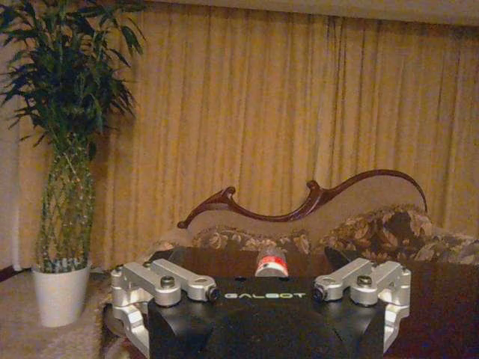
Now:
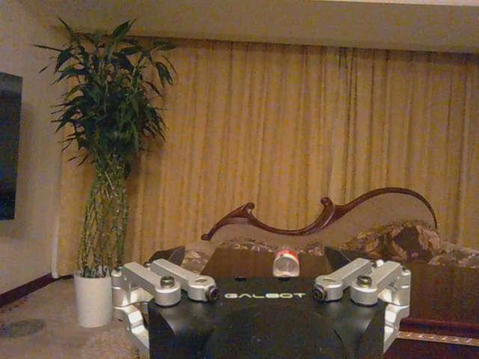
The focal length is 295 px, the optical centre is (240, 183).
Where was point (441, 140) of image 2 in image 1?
[431, 119]
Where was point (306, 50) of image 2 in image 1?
[292, 18]
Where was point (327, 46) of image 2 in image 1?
[315, 14]
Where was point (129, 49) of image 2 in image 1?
[88, 10]
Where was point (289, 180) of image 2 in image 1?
[272, 162]
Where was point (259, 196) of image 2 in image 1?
[240, 179]
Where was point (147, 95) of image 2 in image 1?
[112, 65]
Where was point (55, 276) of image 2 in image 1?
[17, 269]
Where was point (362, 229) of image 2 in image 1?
[351, 214]
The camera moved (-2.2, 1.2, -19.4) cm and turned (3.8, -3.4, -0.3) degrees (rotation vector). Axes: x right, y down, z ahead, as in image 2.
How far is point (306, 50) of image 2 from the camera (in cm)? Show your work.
In image 1: (292, 18)
Lens distortion: small
Without the rotation = (292, 18) rotated by (-3.8, 3.4, 0.3) degrees = (309, 41)
Disparity in y = 41 − 50 = -9 px, too small to triangulate
Estimated depth ≈ 266.9 cm
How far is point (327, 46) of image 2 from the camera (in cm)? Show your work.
In image 1: (315, 14)
Lens distortion: small
Without the rotation = (315, 14) rotated by (-3.8, 3.4, 0.3) degrees = (332, 37)
Disparity in y = 37 − 46 = -9 px, too small to triangulate
Estimated depth ≈ 265.8 cm
